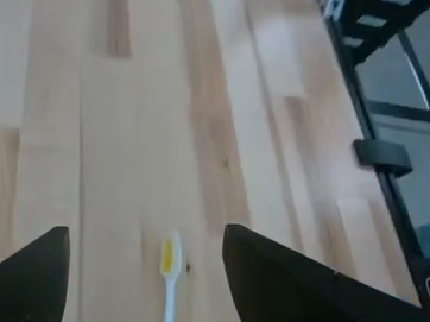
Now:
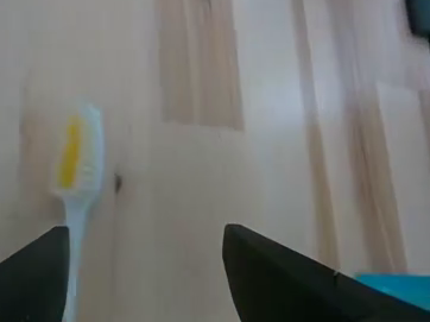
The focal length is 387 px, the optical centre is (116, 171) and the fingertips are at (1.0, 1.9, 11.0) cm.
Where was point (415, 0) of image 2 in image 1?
[361, 144]
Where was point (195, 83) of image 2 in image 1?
[223, 212]
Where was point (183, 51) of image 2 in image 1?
[215, 195]
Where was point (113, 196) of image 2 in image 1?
[186, 275]
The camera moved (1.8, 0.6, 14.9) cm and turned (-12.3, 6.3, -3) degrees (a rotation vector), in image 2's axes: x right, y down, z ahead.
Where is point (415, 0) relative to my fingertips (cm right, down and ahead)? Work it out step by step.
In image 1: (361, 144)
Lens distortion: small
Without the rotation = (361, 144) rotated by (12.3, -6.3, 3) degrees = (315, 74)
Disparity in x = 315 - 415 = -100 px
Pixels from centre = 315 - 116 = 199 px
Depth = (focal length * move right - pixels from centre * move ahead) / disparity = (387 * 1.8 - 199 * 14.9) / (-100) = (696.6 - 2965.1) / (-100) = -2268.5 / (-100) = 22.7 cm
Right of the camera ≈ 17.8 cm
Down from the camera ≈ -10.2 cm
From the fingertips = (right, down, depth) - fingertips = (17.8, -10.2, 22.7) - (1.0, 1.9, 11.0) = (16.8, -12.1, 11.7) cm
Between the fingers? no
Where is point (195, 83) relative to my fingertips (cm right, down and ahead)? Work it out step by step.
In image 1: (223, 212)
Lens distortion: small
Without the rotation = (223, 212) rotated by (12.3, -6.3, 3) degrees = (178, 133)
Disparity in y = 133 - 83 = 50 px
Pixels from centre = 133 - 171 = -38 px
Depth = (focal length * move down - pixels from centre * move ahead) / disparity = (387 * 0.6 - (-38) * 14.9) / 50 = (232.2 - (-566.2)) / 50 = 798.4 / 50 = 16.0 cm
Right of the camera = (x - centre x) * depth / focal length = (195 - 116) * 16.0 / 387 = 3.3 cm
Down from the camera = (y - centre y) * depth / focal length = (83 - 171) * 16.0 / 387 = -3.6 cm
From the fingertips = (right, down, depth) - fingertips = (3.3, -3.6, 16.0) - (1.0, 1.9, 11.0) = (2.3, -5.5, 5.0) cm
Between the fingers? no
